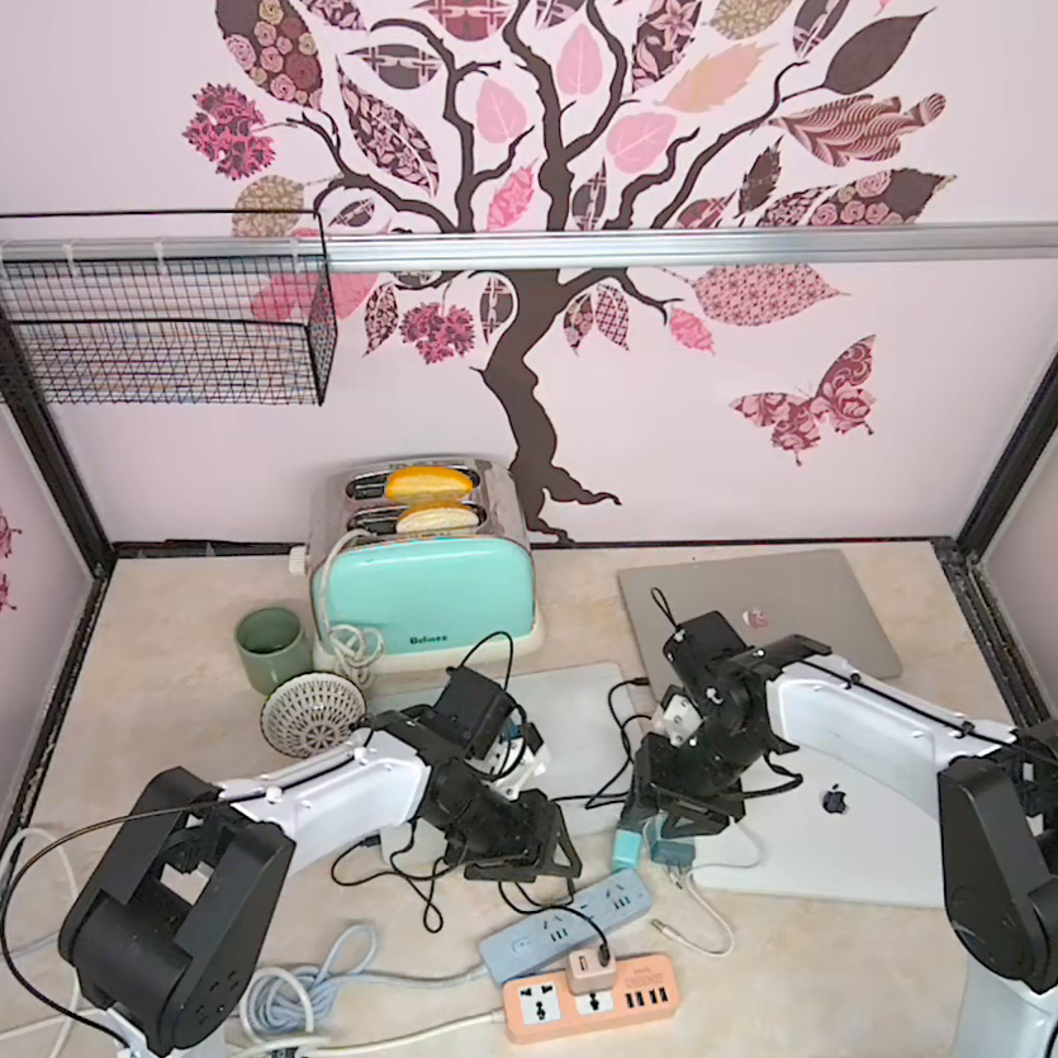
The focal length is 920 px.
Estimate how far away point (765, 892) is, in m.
0.915
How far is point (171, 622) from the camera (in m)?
1.169
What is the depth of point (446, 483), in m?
1.023
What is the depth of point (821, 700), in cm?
64.7
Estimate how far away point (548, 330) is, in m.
1.044
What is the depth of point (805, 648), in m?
0.716
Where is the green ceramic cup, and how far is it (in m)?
(273, 646), 1.074 m
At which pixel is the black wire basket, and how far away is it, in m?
(232, 300), 0.952 m
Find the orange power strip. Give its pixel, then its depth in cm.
(644, 990), 83.7 cm
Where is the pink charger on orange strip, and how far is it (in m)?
(586, 975), 0.806 m
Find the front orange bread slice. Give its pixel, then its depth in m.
(422, 518), 0.998 m
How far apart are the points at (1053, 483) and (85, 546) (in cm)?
123.5
